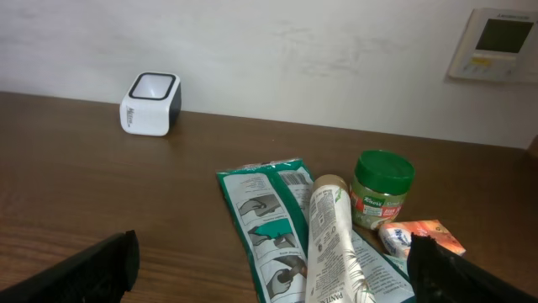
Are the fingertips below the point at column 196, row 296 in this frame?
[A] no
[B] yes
[A]
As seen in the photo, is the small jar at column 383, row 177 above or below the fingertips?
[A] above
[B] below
[A]
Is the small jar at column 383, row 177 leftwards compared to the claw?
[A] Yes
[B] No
[B]
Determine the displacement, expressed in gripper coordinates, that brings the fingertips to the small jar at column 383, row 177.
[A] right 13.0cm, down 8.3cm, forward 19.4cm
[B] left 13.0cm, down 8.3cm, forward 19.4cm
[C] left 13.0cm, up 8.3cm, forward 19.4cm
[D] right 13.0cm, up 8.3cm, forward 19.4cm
[A]
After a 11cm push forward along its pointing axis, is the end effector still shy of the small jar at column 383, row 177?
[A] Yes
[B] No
[A]
